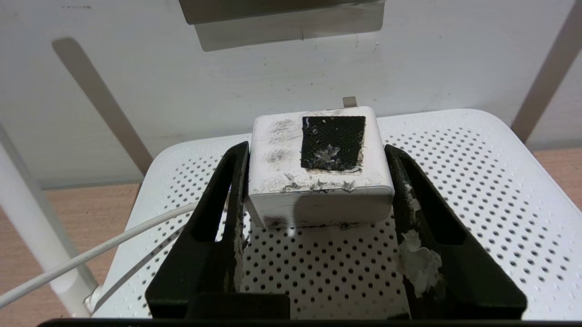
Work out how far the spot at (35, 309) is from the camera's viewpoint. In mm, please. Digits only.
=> 196
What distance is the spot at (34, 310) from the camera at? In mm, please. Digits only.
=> 196
